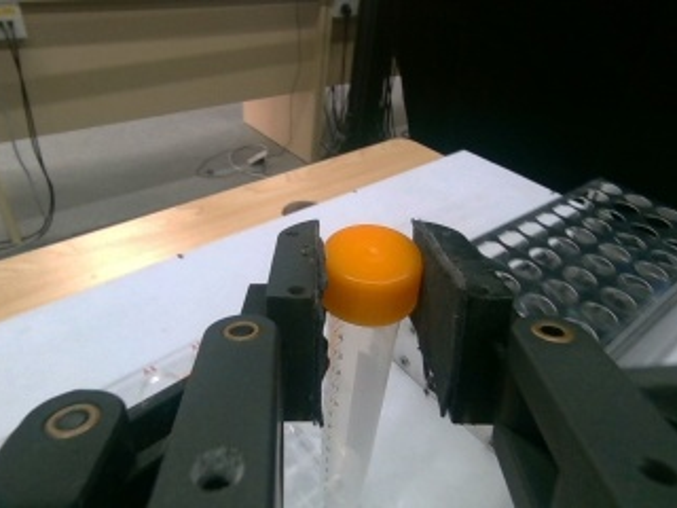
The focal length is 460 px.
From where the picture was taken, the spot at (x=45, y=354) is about 28.5 centimeters away.
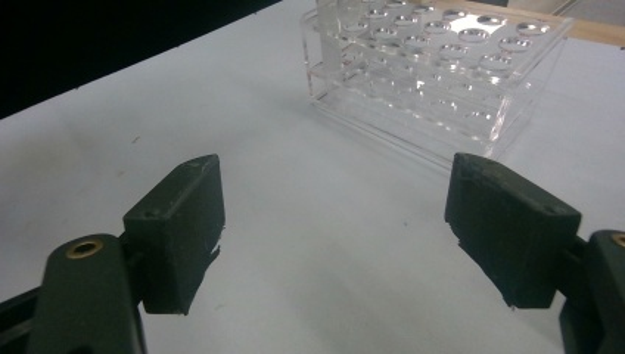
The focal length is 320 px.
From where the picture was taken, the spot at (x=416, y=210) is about 19.5 centimeters away.
